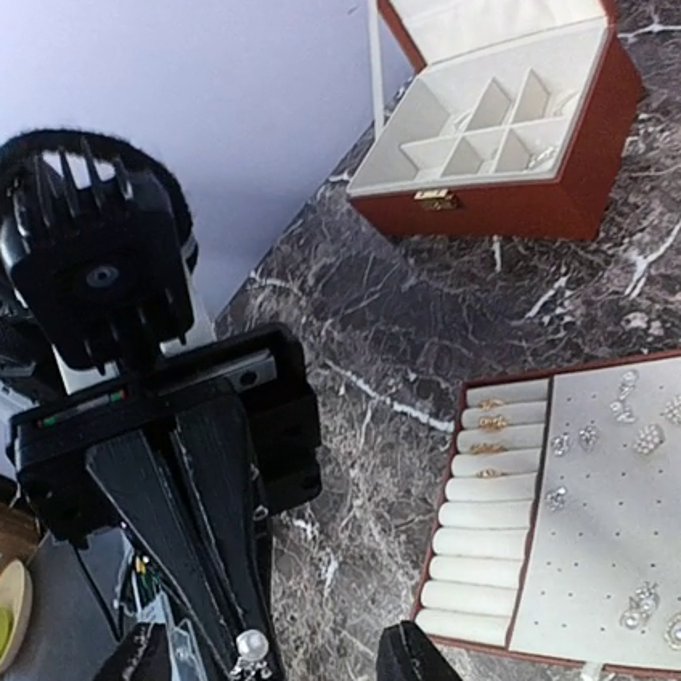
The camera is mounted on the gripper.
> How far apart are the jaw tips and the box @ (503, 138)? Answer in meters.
Measured from the fingertips, the box @ (503, 138) is 0.414m away.
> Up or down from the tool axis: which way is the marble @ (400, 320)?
In the gripper's own frame, pointing straight at the marble @ (400, 320) requires the gripper to move down.
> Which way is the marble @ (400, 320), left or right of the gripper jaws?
Relative to my fingers, the marble @ (400, 320) is on my right.
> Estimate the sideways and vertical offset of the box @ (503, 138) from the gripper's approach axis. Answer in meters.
In the gripper's frame, pointing the fingers straight at the box @ (503, 138) calls for a shift of 0.181m to the right and 0.086m up.
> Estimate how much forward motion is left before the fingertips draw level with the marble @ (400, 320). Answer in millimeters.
The forward offset of the marble @ (400, 320) from the gripper's fingertips along the gripper's pointing direction is 350mm.
